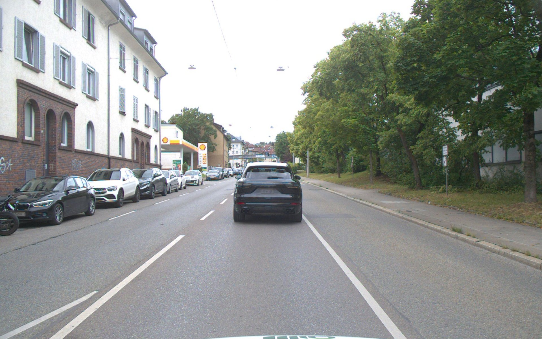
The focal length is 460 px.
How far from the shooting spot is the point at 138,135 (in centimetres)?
3716

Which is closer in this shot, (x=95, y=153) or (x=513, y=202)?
(x=513, y=202)

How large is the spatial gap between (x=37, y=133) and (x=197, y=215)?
427 inches

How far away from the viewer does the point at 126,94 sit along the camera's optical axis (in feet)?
110

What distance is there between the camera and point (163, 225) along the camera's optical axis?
1260cm

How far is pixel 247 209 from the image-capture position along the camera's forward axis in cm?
1230

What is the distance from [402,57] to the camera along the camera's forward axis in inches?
531

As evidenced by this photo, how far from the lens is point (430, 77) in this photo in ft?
42.4

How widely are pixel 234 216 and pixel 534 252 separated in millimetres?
8743

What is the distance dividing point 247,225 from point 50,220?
595 cm

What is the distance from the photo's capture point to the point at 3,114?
18148 mm

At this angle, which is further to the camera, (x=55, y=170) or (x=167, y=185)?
(x=167, y=185)

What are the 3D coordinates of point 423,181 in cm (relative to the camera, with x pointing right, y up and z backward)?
(774, -73, -2378)

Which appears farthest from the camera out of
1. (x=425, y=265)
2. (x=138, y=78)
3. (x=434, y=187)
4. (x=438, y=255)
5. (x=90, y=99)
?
(x=138, y=78)

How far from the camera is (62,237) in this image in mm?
10996

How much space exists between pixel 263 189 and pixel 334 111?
24.5 meters

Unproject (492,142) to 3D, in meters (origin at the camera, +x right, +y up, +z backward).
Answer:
(9.06, 0.97, -19.05)

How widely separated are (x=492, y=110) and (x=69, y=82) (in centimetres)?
2089

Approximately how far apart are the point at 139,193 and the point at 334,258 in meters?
17.0

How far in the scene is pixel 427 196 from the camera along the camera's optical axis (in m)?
19.4

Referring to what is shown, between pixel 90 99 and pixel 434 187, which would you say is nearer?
pixel 434 187

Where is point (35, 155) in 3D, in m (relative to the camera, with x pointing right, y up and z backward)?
(-10.89, 0.47, -20.70)

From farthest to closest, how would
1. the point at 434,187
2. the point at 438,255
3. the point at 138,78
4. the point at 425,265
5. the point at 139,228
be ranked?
the point at 138,78 > the point at 434,187 > the point at 139,228 > the point at 438,255 > the point at 425,265
